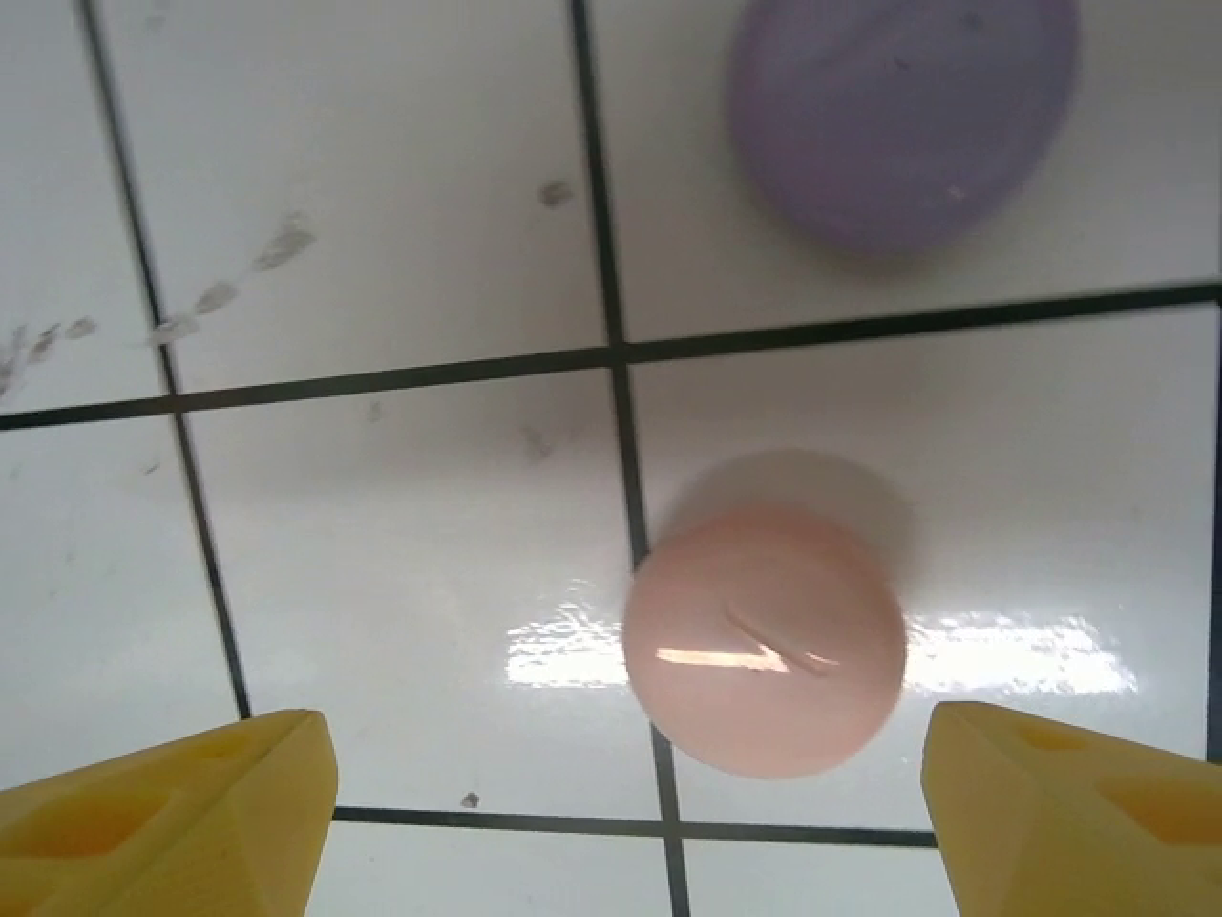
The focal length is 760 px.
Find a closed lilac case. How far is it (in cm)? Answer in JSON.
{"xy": [896, 115], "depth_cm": 10.6}
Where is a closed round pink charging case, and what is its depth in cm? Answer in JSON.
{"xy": [764, 639], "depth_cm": 12.8}
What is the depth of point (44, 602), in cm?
18.4
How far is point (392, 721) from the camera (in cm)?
16.9
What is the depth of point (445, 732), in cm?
16.7
